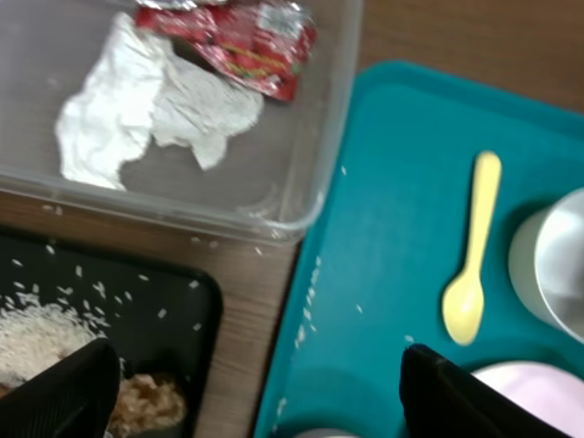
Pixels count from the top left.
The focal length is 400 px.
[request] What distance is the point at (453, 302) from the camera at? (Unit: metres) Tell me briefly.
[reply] 0.326m from the camera.
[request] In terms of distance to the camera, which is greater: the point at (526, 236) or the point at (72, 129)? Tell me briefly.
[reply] That would be the point at (526, 236).
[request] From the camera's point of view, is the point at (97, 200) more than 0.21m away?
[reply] yes
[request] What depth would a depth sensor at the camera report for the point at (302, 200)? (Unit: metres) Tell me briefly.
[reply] Roughly 0.321m.
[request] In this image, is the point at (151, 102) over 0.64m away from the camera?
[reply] no
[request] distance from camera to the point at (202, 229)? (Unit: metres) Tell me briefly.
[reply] Maybe 0.309m.
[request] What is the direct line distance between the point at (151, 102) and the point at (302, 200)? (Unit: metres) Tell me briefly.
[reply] It comes to 0.137m.
